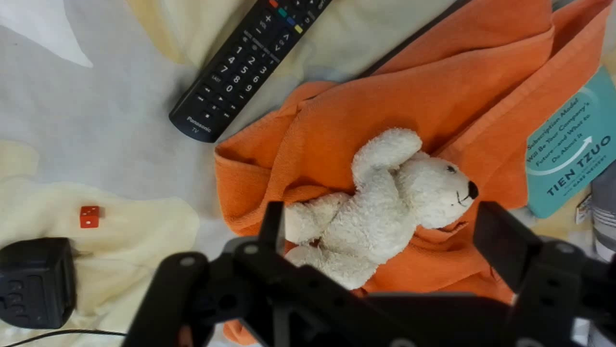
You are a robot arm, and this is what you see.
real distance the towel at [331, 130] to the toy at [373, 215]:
4 in
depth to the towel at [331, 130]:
14 in
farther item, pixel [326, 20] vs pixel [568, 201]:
pixel [568, 201]
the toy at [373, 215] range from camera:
13 in
